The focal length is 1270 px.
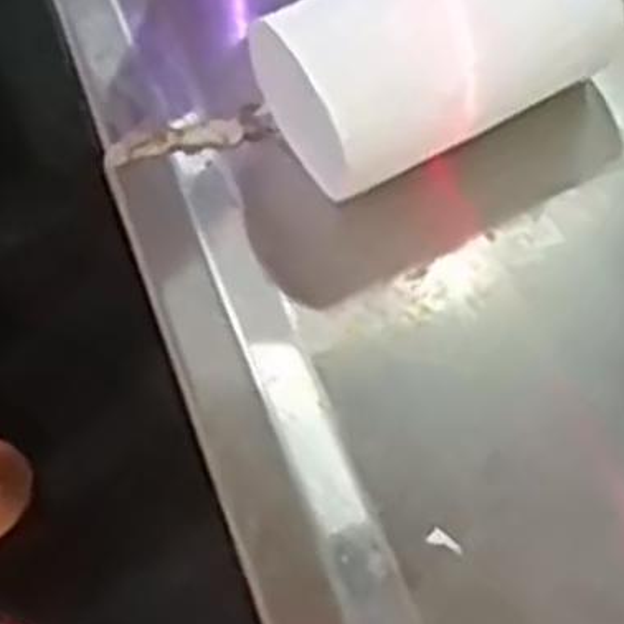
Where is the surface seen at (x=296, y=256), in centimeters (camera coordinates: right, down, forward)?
(-0.6, -2.1, 47.1)

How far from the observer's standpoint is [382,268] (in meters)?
0.493

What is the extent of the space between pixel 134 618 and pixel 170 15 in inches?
23.04

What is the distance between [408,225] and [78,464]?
0.610 metres

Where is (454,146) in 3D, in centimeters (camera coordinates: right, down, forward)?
(5.6, -6.5, 48.8)

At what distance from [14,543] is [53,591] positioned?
0.162 feet

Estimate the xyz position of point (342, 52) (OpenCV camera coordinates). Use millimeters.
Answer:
(11, -95, 459)

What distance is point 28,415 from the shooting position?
3.793 ft

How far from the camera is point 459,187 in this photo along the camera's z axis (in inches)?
19.48

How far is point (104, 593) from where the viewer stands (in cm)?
102.8

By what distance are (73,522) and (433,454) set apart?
537 millimetres

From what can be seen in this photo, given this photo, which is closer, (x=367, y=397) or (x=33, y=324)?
(x=367, y=397)

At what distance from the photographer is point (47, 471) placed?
1034 mm

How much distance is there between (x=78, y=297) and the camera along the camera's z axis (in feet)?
3.861

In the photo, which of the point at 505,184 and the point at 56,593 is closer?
the point at 505,184

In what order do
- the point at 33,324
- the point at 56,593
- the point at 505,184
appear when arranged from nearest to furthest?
the point at 505,184 → the point at 56,593 → the point at 33,324

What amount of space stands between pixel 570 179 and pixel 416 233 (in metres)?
0.071

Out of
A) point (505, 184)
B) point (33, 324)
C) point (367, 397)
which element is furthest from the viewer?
point (33, 324)

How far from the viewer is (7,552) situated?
1.026m

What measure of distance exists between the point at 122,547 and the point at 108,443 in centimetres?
8.4

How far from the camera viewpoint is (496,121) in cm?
48.6

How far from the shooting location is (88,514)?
103.5 cm
